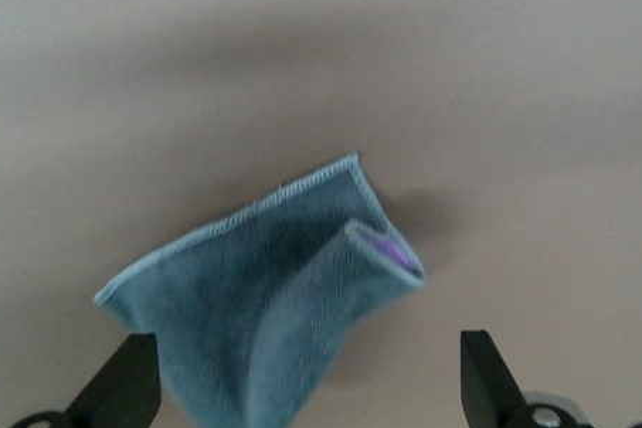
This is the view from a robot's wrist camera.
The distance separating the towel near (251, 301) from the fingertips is 0.152 m.
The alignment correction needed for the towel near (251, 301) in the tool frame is 0.042 m to the left and 0.046 m down.
